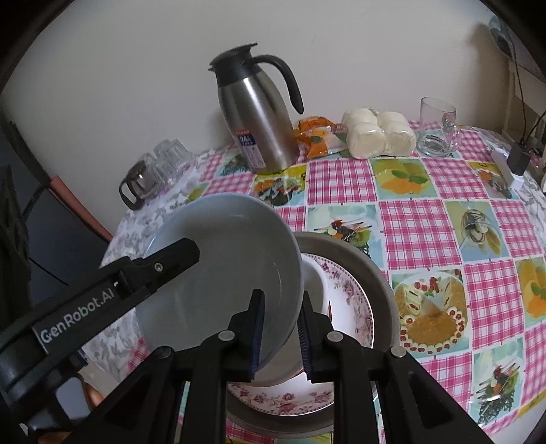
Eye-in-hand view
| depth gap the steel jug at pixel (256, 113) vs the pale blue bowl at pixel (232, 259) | 7.4 inches. |
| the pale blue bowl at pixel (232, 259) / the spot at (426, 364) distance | 9.7 inches. |
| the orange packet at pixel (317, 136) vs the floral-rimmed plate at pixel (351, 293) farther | The orange packet. |
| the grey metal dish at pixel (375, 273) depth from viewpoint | 7.6 inches. |
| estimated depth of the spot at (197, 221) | 5.5 inches. |
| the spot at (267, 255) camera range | 5.1 inches. |
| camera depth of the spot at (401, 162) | 13.3 inches. |
